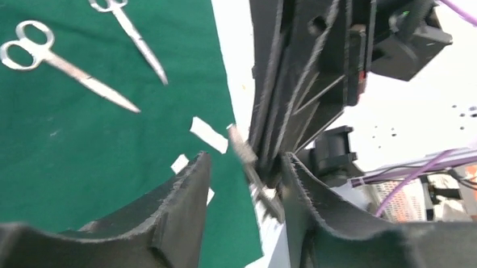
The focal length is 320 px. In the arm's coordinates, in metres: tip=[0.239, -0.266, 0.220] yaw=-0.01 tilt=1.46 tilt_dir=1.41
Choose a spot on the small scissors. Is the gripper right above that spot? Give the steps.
Small scissors: at (40, 52)
Going straight down, the gripper lands at: (246, 156)
Gap right in the image ≈ -0.049 m
Gap up in the image ≈ 0.134 m
Image right, in the arm's axes = (cos(yaw), sin(yaw)) = (cos(-0.01), sin(-0.01)) = (1.000, -0.010)
Image up, in the arm's axes = (-sin(yaw), cos(yaw)) = (0.010, 1.000)
Move = gap right × image right + gap up × image up = -0.049 × (1.000, -0.010) + 0.134 × (0.010, 1.000) = (-0.048, 0.134) m
Goal = tip + move = (0.239, -0.266) + (-0.048, 0.134) = (0.191, -0.132) m
Distance to move = √((-0.048)² + 0.134²) = 0.142 m
Lined up (within 0.02 m)? 0.142 ≥ 0.02, so no
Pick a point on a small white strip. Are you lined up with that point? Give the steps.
Small white strip: at (202, 129)
Going straight down, the gripper lands at: (246, 156)
Gap right in the image ≈ 0.161 m (as if seen from straight overhead; perspective puts the point's pixel left of the landing spot)
Gap up in the image ≈ 0.140 m
Image right, in the arm's axes = (cos(yaw), sin(yaw)) = (cos(-0.01), sin(-0.01)) = (1.000, -0.010)
Image up, in the arm's axes = (-sin(yaw), cos(yaw)) = (0.010, 1.000)
Move = gap right × image right + gap up × image up = 0.161 × (1.000, -0.010) + 0.140 × (0.010, 1.000) = (0.162, 0.138) m
Goal = tip + move = (0.239, -0.266) + (0.162, 0.138) = (0.401, -0.128) m
Distance to move = √(0.162² + 0.138²) = 0.213 m
Lined up (within 0.02 m)? 0.213 ≥ 0.02, so no
